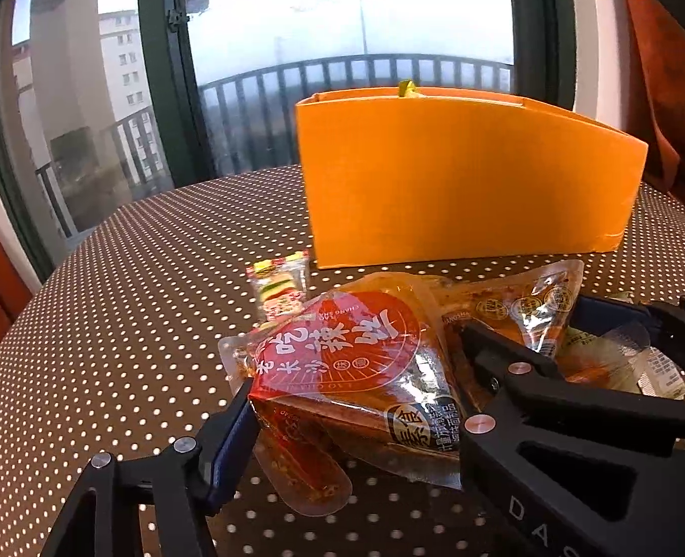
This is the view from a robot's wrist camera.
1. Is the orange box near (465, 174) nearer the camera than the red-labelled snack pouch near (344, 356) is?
Nope
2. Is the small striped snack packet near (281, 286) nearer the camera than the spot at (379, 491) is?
Nope
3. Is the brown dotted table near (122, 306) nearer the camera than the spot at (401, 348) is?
Nope
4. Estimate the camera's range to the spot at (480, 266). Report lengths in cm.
Close to 22.1 centimetres.
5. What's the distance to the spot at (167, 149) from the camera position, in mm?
Maybe 573 millimetres.
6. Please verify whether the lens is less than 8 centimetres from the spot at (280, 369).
Nope
